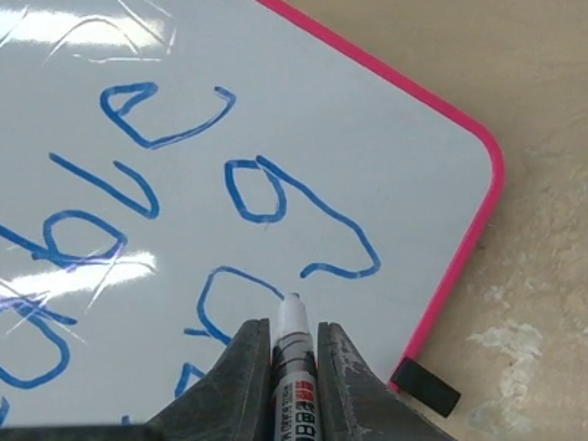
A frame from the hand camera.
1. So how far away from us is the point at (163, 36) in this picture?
274 millimetres
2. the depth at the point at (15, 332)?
264 millimetres
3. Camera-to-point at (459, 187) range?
289 millimetres
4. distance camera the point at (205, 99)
276 millimetres
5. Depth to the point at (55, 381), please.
266 millimetres
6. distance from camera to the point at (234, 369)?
108 millimetres
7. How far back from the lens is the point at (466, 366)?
298 millimetres
